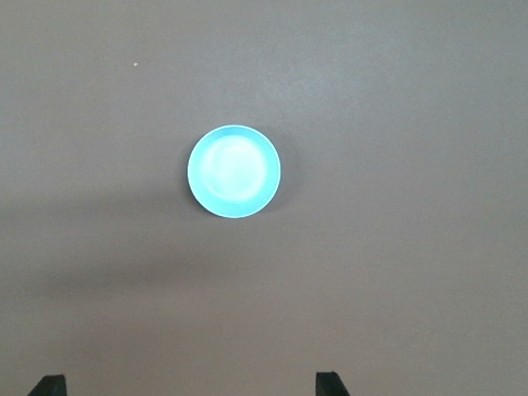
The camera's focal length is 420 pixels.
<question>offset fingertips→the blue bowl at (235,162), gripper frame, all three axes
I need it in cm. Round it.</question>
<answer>4 cm to the right; 10 cm up; 42 cm forward</answer>
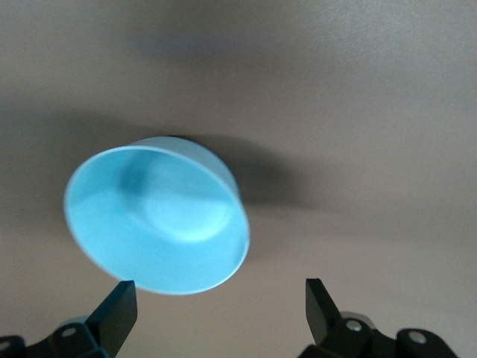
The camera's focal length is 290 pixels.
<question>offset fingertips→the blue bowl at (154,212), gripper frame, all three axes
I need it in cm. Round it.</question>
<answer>6 cm to the left; 3 cm up; 8 cm forward</answer>
